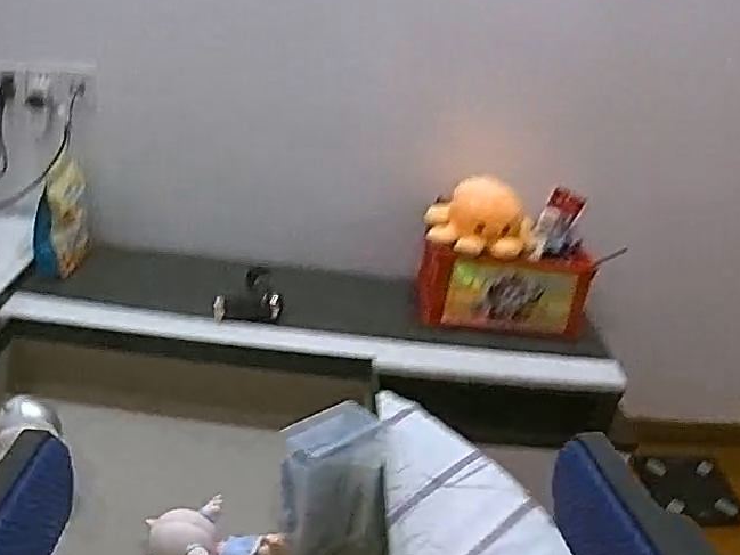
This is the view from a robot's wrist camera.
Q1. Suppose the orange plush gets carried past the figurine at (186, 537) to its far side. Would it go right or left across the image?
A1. left

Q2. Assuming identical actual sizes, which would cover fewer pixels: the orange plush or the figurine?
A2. the orange plush

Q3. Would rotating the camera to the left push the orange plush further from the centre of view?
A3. yes

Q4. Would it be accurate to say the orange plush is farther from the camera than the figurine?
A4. yes

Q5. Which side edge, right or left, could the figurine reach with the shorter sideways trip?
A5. left

